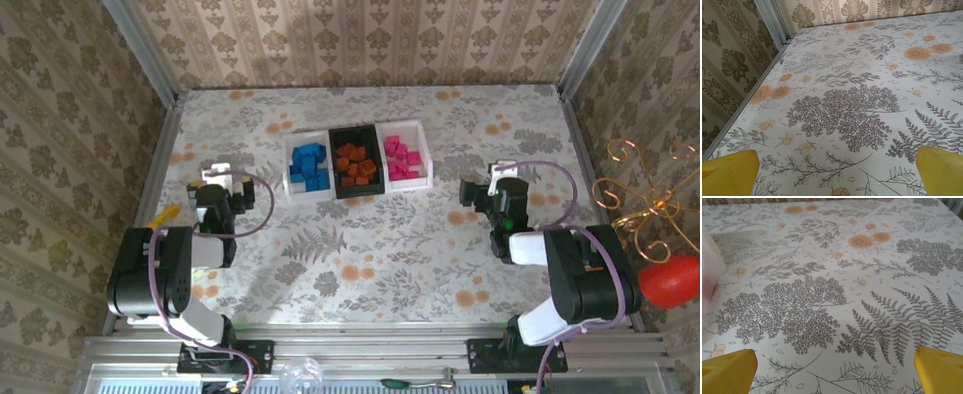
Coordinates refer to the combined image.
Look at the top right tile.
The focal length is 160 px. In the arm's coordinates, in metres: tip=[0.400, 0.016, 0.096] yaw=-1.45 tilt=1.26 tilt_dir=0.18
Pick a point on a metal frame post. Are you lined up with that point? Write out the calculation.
Metal frame post: at (771, 20)
Spot straight below the gripper: (851, 194)
Offset right in the picture ~ -0.175 m
Offset up in the picture ~ 0.403 m
Picture right, in the arm's axes = (cos(yaw), sin(yaw)) = (cos(-1.45), sin(-1.45)) = (0.121, -0.993)
Picture up, in the arm's axes = (-sin(yaw), cos(yaw)) = (0.993, 0.121)
Move = offset right * picture right + offset up * picture up = -0.175 * (0.121, -0.993) + 0.403 * (0.993, 0.121) = (0.379, 0.223) m
New position = tip + move = (0.400, 0.016) + (0.379, 0.223) = (0.779, 0.239) m
Length of the move = sqrt(0.379**2 + 0.223**2) = 0.440 m
Lined up (within 0.02 m)? 0.440 >= 0.02, so no
